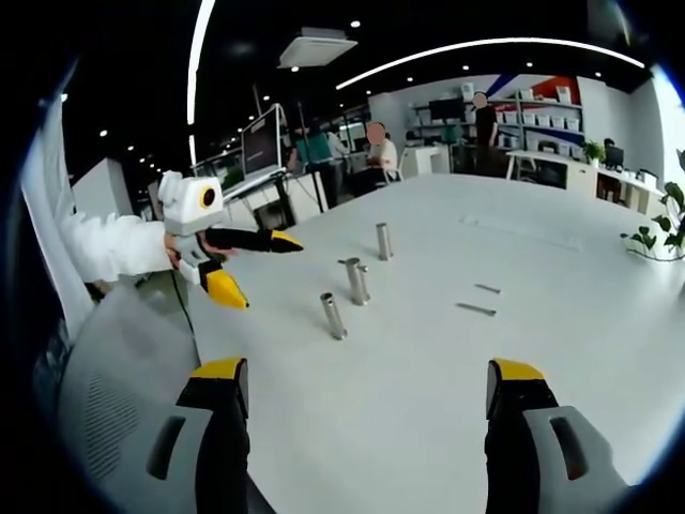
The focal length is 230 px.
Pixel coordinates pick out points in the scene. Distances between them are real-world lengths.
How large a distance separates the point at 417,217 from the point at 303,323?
0.397 meters

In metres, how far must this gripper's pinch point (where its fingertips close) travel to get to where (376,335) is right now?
0.134

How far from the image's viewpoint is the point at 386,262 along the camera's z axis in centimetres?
39.5

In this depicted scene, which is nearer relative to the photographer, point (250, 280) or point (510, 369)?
point (510, 369)

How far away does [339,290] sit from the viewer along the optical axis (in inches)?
13.74

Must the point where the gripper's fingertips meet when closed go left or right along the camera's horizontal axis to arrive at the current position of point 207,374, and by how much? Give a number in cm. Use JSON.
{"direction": "left", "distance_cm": 7.2}

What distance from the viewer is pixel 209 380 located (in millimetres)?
74

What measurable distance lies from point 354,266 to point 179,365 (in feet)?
0.967

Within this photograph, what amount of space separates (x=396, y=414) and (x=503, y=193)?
2.527 feet

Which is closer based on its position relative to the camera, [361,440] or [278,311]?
[361,440]

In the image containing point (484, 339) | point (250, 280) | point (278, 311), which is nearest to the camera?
point (484, 339)

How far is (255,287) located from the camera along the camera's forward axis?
404 mm

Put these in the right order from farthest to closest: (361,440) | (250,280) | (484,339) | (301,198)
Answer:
(301,198) → (250,280) → (484,339) → (361,440)

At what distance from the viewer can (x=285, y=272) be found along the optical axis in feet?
1.421

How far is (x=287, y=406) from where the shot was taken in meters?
0.187

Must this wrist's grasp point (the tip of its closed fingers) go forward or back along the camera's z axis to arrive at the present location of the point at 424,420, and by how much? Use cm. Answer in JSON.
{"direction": "forward", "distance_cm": 2.9}

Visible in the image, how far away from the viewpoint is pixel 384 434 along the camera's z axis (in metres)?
0.151

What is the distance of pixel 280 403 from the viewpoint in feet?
0.627

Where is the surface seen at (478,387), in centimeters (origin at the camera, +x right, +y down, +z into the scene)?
(11.4, 11.7, 16.6)

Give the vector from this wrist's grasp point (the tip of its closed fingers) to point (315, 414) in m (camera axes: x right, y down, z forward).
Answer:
(-0.043, 0.082, 0.051)

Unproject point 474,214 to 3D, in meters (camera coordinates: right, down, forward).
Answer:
(0.301, -0.121, 0.516)

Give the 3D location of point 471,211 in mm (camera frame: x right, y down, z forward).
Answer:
(303, -134, 536)

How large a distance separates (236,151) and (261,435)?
5627 millimetres

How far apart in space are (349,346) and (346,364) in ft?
0.084

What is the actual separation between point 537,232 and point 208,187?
0.591 m

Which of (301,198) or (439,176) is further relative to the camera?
(301,198)

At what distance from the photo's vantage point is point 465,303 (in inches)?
10.50
